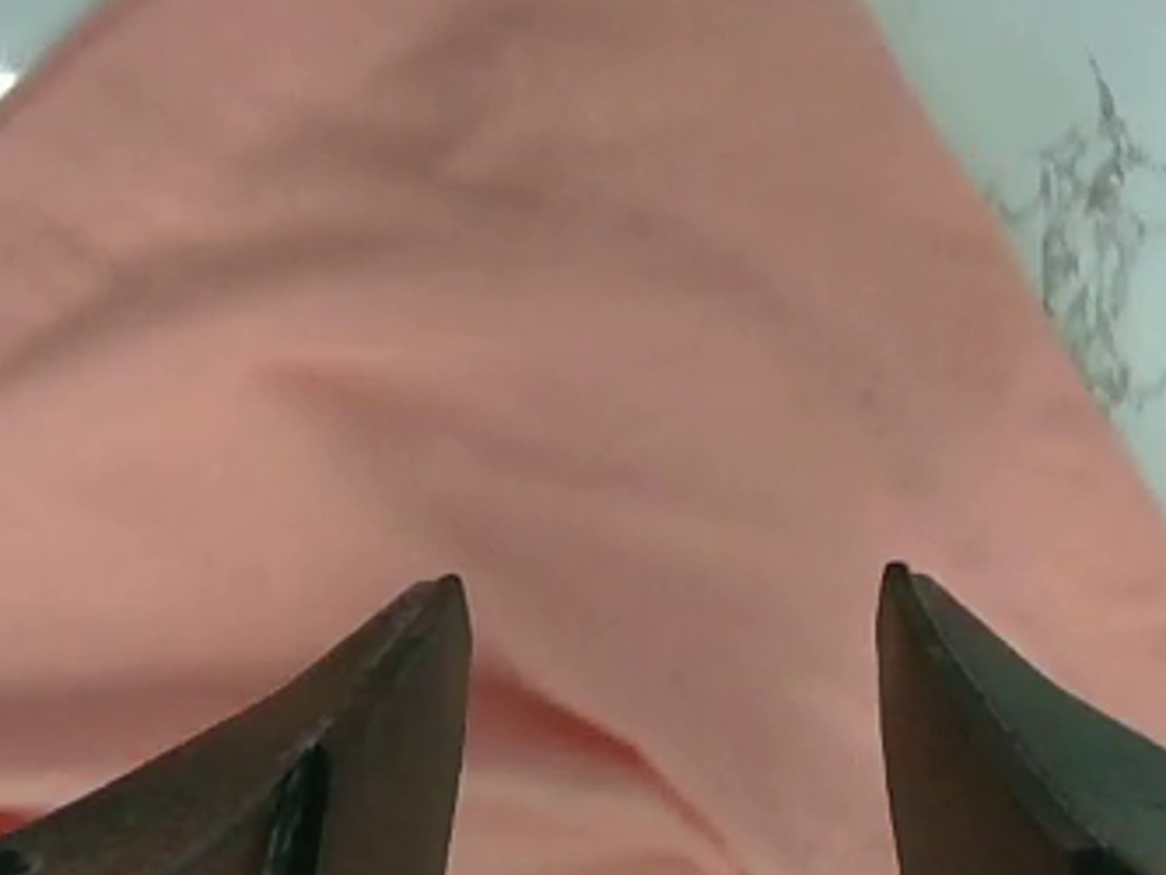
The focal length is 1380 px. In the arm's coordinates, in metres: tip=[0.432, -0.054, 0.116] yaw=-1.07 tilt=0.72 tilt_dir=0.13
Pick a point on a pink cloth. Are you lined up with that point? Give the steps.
Pink cloth: at (453, 264)
Going straight down, the gripper lands at: (498, 430)
Gap right in the picture ~ -0.007 m
Gap up in the picture ~ 0.029 m
Picture right, in the arm's axes = (cos(yaw), sin(yaw)) = (cos(-1.07), sin(-1.07)) = (0.480, -0.877)
Picture up, in the arm's axes = (-sin(yaw), cos(yaw)) = (0.877, 0.480)
Move = gap right * picture right + gap up * picture up = -0.007 * (0.480, -0.877) + 0.029 * (0.877, 0.480) = (0.022, 0.020) m
Target = tip + move = (0.432, -0.054) + (0.022, 0.020) = (0.454, -0.034) m
Length of the move = sqrt(0.022**2 + 0.020**2) = 0.030 m
Lined up (within 0.02 m)? 0.030 >= 0.02, so no
